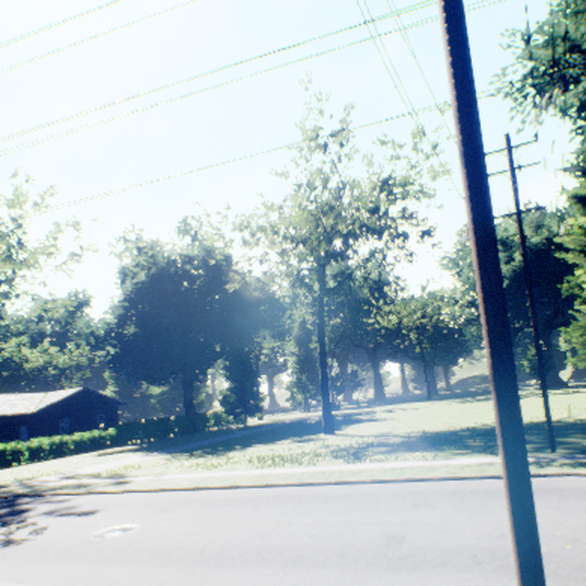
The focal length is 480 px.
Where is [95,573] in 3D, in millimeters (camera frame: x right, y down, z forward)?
(-3974, 5676, 9277)

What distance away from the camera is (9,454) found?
39739 mm

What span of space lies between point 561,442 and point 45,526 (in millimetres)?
18952

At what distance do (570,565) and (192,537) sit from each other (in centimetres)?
817

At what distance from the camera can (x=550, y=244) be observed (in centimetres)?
6288

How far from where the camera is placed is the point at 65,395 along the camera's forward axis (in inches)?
2040

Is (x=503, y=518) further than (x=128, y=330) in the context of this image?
No

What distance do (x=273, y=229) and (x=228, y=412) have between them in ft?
101

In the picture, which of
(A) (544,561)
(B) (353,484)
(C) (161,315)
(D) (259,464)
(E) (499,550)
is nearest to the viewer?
(A) (544,561)

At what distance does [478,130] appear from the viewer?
428 centimetres

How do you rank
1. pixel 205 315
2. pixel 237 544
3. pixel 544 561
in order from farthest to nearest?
pixel 205 315 > pixel 237 544 > pixel 544 561

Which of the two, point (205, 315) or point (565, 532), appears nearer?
point (565, 532)

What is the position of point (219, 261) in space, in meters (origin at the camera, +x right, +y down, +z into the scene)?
(-8.40, -3.21, 57.57)

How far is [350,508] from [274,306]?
50.5m

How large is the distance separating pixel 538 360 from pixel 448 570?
1197 cm

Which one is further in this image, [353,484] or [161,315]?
[161,315]

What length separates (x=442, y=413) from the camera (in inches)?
1678

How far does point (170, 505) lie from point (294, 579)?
884 cm

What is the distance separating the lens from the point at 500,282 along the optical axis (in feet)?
13.1

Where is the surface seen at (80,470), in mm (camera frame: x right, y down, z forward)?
(-13147, 11192, 29533)

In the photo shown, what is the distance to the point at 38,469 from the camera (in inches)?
1341

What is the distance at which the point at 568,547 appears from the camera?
733 cm

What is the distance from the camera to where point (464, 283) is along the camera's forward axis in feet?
249
